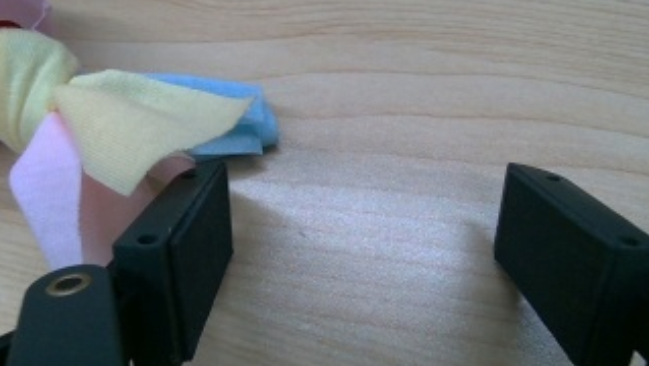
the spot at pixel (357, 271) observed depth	10.3 centimeters
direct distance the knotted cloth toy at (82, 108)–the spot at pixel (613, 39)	15.0 centimeters
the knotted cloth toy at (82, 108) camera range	8.5 centimeters
